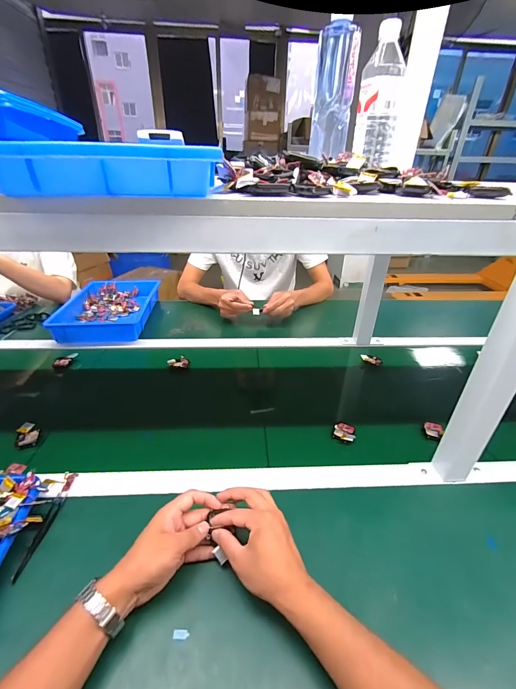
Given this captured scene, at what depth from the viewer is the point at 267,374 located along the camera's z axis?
1.191 meters

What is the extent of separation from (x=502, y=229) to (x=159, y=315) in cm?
96.9

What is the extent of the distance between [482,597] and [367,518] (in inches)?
5.62

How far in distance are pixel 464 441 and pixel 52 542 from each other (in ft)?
1.976

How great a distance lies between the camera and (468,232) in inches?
13.37

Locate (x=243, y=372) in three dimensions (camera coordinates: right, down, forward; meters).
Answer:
(-0.054, 0.106, 1.222)

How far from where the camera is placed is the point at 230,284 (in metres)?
1.189

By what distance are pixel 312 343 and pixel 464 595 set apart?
63.0 centimetres

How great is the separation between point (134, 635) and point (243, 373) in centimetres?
91.0

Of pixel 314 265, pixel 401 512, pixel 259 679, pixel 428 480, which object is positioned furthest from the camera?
pixel 314 265

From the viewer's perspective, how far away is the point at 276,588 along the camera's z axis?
331 mm

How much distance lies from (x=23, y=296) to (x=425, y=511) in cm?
121.9

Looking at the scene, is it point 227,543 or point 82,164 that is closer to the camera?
point 82,164

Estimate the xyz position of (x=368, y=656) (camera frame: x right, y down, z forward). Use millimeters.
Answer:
(100, 281, 285)

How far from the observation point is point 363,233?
13.68 inches

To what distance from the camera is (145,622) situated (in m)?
0.351

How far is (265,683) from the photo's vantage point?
0.315m

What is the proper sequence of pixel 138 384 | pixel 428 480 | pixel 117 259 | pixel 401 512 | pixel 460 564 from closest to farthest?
pixel 460 564 < pixel 401 512 < pixel 428 480 < pixel 138 384 < pixel 117 259

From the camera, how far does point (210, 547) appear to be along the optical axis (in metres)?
0.406

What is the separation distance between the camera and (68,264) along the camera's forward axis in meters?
1.097

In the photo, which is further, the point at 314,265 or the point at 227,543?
the point at 314,265

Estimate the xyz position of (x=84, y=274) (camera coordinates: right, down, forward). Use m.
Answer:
(-1.331, -0.537, 2.428)

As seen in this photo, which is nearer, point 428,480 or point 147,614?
point 147,614
